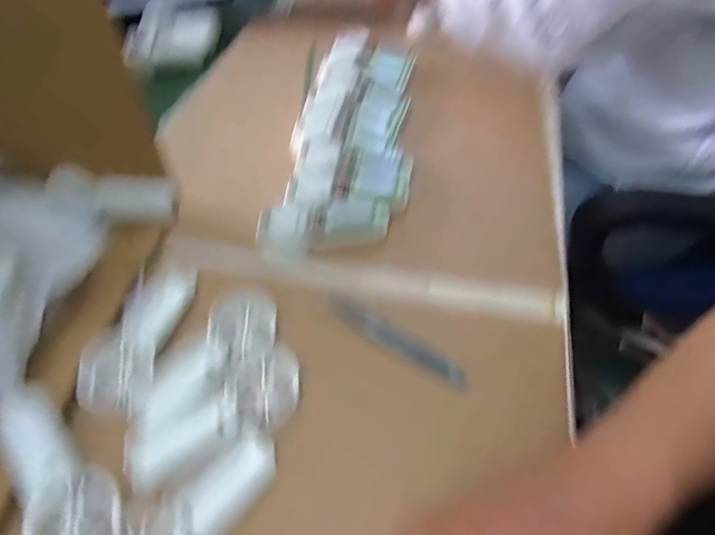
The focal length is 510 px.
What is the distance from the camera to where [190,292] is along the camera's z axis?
39.3cm

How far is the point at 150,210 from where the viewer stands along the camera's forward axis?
44.1 centimetres

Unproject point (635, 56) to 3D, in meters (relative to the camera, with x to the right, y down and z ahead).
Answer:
(0.305, -0.232, 0.558)

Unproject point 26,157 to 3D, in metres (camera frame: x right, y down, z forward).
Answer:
(-0.397, -0.132, 0.608)

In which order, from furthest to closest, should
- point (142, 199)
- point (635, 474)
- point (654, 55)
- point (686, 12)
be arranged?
point (654, 55) > point (686, 12) > point (142, 199) > point (635, 474)

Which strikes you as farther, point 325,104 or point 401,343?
point 325,104

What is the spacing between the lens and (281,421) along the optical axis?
0.324 m

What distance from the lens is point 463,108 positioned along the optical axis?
69.5cm

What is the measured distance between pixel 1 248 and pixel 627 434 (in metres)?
0.405

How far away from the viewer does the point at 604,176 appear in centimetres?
69.3

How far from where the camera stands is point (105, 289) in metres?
0.395

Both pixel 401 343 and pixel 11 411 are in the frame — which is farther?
pixel 401 343

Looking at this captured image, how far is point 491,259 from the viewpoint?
59.7cm

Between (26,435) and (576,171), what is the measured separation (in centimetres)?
68.3

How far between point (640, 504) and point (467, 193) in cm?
37.2

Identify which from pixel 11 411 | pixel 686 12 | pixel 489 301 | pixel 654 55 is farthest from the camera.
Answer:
pixel 654 55

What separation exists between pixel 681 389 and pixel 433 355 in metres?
0.151

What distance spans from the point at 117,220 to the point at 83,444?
197mm

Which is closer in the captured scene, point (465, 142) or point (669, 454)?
point (669, 454)

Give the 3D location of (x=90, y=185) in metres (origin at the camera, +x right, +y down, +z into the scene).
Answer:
(-0.224, -0.069, 0.426)

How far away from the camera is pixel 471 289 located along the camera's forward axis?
40.7 centimetres

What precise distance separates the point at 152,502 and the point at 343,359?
5.64 inches

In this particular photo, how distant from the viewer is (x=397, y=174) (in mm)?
483
